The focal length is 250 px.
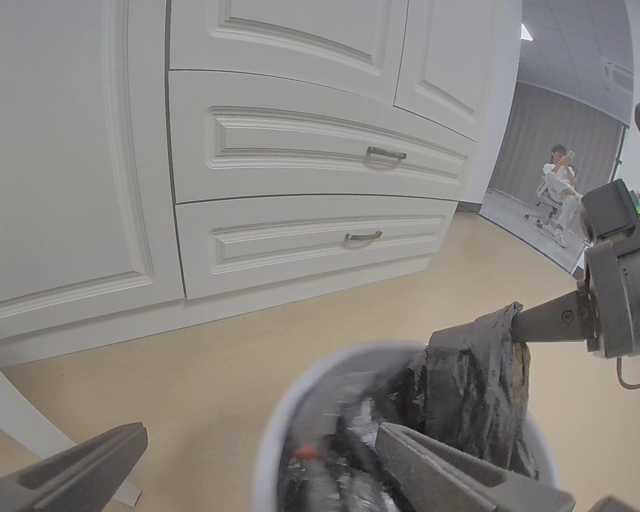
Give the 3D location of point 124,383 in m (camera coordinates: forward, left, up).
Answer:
(0.306, 0.325, -0.209)

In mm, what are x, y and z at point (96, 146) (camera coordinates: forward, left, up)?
(233, 265, 154)

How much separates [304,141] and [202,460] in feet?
1.664

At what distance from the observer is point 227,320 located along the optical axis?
0.500 metres

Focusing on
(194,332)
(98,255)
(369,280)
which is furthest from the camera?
(369,280)

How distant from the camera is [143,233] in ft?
1.054

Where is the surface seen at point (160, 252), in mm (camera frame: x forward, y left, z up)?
(348, 246, 14)

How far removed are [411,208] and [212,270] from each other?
0.505m

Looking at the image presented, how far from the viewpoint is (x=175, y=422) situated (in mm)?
283

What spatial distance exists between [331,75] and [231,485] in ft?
2.034

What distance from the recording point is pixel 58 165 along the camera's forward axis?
0.208m

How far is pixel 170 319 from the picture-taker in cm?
42.1

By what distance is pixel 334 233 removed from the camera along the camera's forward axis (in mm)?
546

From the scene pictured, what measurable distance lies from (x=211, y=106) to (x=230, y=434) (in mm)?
466

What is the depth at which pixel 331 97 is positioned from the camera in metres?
0.393

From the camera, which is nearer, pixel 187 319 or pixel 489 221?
pixel 187 319

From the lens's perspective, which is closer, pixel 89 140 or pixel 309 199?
pixel 89 140

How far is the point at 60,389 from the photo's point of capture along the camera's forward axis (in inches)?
9.67

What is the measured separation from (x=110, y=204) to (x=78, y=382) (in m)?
0.320

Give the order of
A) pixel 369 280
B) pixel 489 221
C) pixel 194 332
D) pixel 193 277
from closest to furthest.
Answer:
pixel 193 277
pixel 194 332
pixel 369 280
pixel 489 221

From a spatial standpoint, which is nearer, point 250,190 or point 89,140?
point 89,140

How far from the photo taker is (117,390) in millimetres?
291

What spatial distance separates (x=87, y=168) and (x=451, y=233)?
5.089 feet
